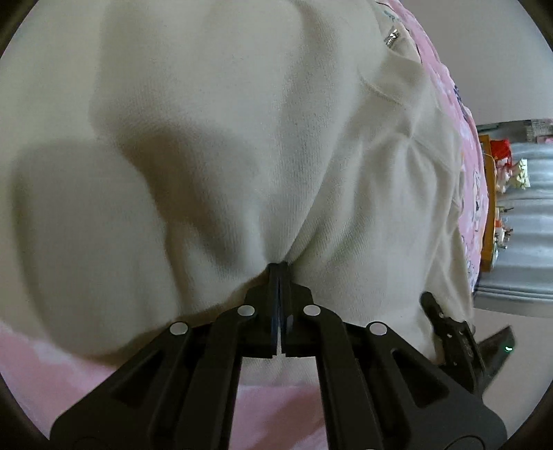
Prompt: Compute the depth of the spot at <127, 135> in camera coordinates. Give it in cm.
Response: roughly 7.2 cm

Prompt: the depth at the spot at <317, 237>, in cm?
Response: roughly 11.8 cm

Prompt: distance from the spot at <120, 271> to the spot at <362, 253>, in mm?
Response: roughly 135 mm

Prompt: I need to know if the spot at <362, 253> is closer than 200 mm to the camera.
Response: yep

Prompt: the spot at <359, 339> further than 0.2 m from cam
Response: nope

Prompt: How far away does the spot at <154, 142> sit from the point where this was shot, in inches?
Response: roughly 3.0 in

